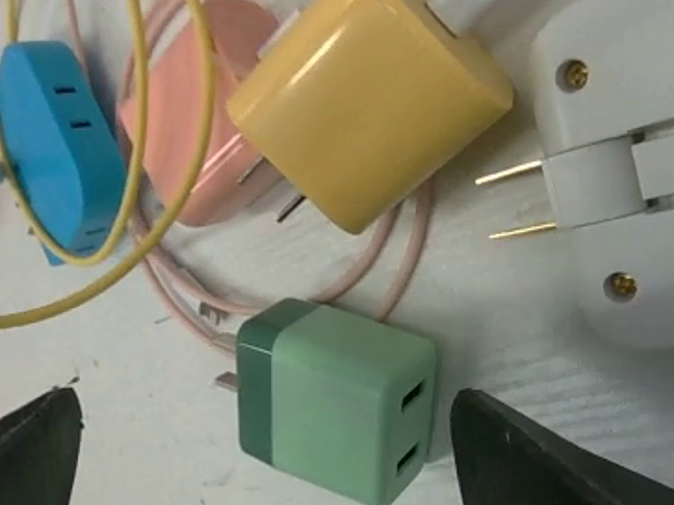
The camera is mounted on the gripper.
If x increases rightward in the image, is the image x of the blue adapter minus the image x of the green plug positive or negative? Negative
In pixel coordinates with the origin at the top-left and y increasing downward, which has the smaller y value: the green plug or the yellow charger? The yellow charger
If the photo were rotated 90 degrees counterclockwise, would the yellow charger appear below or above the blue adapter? Above
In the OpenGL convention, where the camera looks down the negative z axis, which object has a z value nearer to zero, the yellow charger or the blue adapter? The yellow charger
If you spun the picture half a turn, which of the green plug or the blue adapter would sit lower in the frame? The blue adapter
